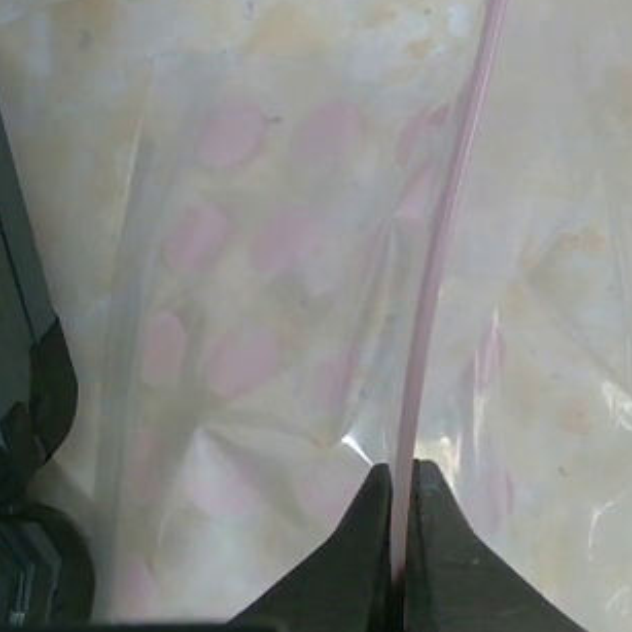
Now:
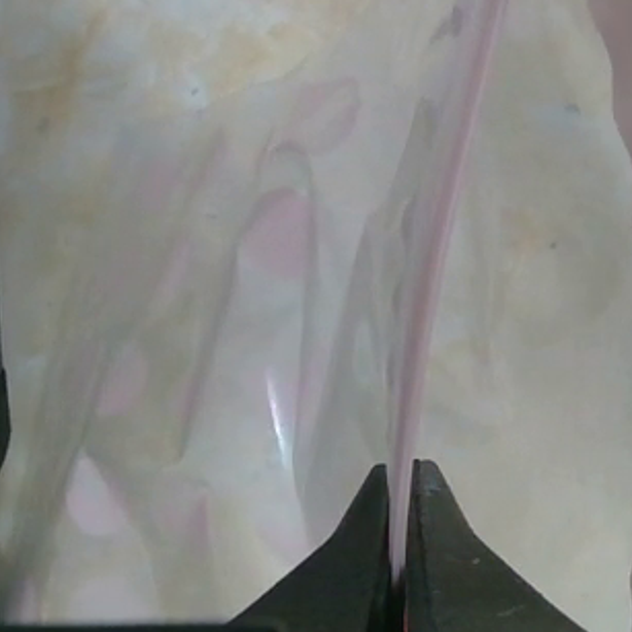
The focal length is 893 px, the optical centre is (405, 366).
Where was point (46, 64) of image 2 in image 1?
out of view
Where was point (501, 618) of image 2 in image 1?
on the gripper
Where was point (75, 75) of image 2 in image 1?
out of view
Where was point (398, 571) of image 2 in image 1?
on the gripper
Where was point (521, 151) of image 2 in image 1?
out of view
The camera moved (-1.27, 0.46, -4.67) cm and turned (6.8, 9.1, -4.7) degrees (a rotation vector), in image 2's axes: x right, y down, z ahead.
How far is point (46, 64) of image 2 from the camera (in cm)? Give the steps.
Same point in image 1: out of view, so can't triangulate
Estimated depth ≈ 38.0 cm
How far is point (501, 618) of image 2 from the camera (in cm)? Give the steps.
Same point in image 1: it moves with the camera, so can't triangulate
Estimated depth ≈ 8.6 cm
